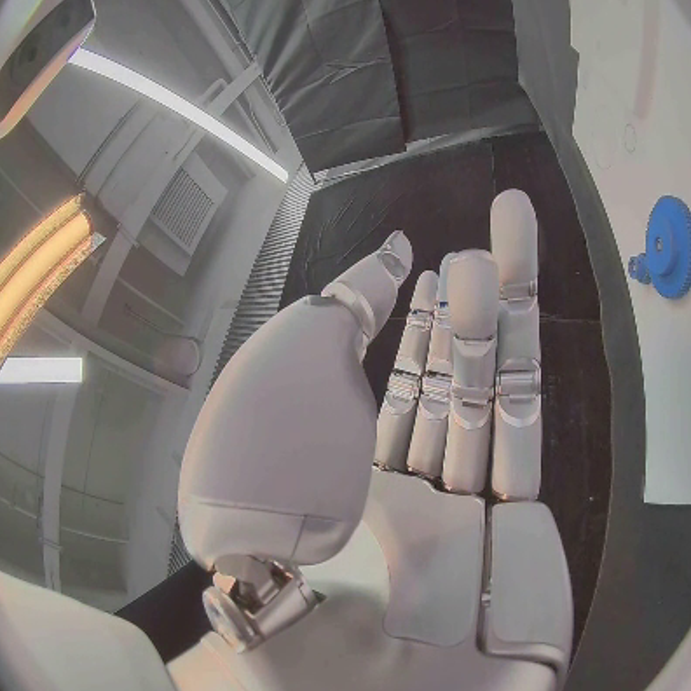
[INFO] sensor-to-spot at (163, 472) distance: 132cm
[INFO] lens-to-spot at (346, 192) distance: 120cm
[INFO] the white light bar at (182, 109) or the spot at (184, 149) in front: The white light bar at (182, 109)
